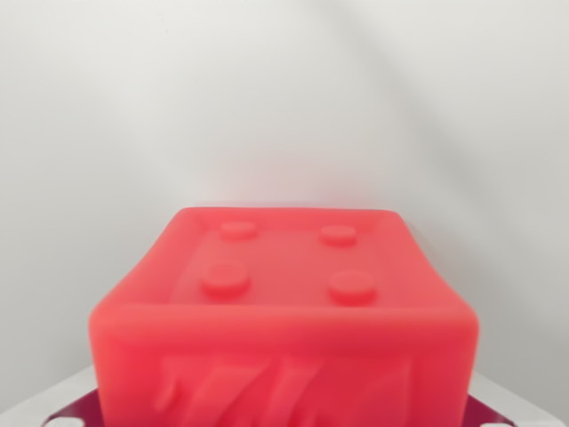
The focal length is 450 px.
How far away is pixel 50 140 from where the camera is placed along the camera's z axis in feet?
0.360

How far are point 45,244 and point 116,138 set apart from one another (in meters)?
0.034

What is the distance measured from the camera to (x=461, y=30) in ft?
0.342

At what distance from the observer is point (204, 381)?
6.9 cm

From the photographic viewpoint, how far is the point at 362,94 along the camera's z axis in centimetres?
10.8

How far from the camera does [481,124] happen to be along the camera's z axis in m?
0.110

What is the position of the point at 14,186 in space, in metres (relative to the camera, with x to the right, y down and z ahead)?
(-0.069, -0.007, 0.113)

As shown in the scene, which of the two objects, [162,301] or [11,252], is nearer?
[162,301]

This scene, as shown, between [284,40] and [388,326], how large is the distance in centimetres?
7.0

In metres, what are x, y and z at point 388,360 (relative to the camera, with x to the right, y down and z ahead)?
(0.014, 0.022, 0.068)

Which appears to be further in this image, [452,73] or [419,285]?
[452,73]

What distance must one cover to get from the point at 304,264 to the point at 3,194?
0.269ft

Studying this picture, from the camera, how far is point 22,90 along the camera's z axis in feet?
0.349

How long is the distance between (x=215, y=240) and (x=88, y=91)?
0.162 feet

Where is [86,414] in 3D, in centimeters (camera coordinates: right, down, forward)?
(-3.7, 3.6, 8.2)

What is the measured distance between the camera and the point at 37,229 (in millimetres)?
116

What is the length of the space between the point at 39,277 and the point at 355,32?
3.97 inches

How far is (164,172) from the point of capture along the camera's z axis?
0.368ft

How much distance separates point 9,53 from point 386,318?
0.102 m

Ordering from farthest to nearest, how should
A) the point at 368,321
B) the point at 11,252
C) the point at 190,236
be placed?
the point at 11,252, the point at 190,236, the point at 368,321

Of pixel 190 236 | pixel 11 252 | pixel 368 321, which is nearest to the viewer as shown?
pixel 368 321

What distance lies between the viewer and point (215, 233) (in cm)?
9.5

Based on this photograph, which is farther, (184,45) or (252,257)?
(184,45)
